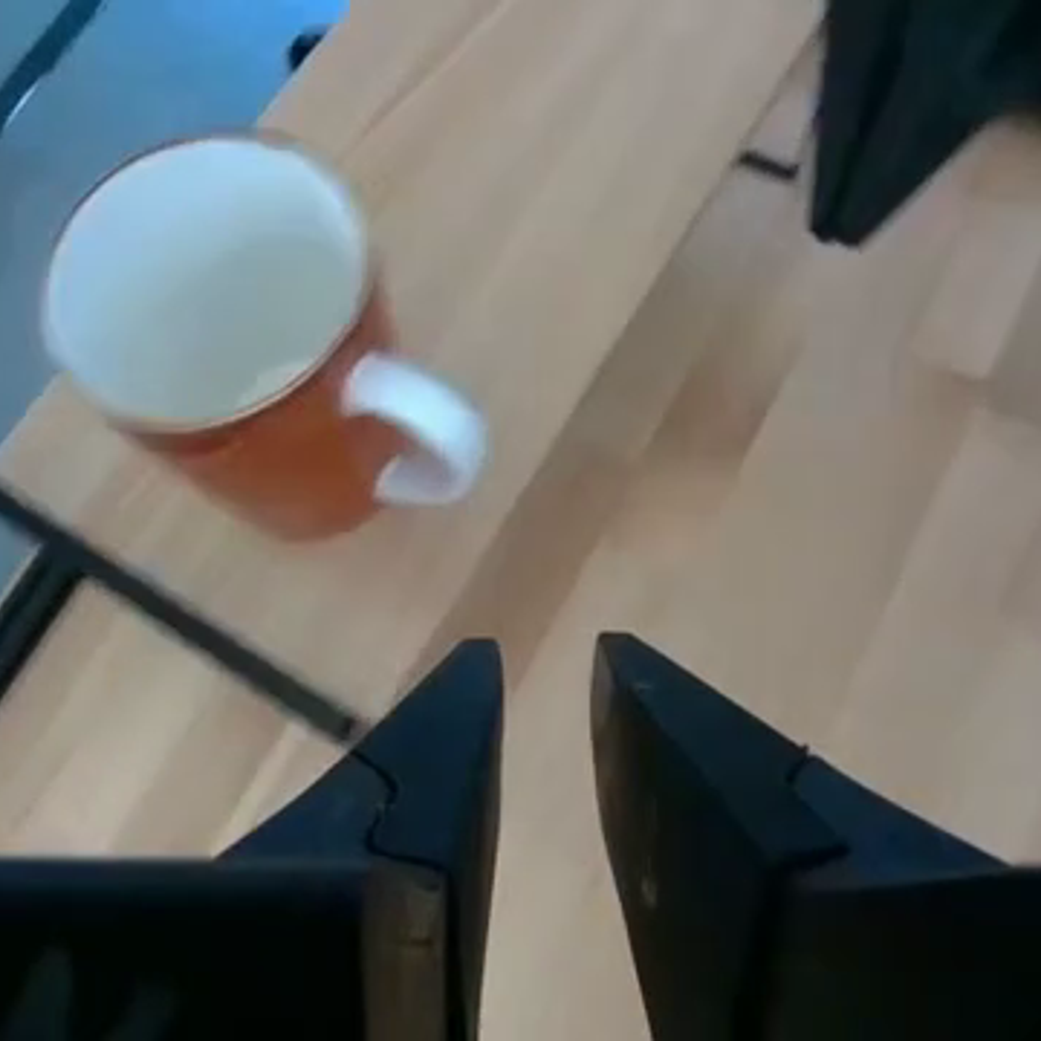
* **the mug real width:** 8 centimetres
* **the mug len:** 13 centimetres
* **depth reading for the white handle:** 25 centimetres
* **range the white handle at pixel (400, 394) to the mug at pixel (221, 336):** 5 centimetres
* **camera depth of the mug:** 24 centimetres
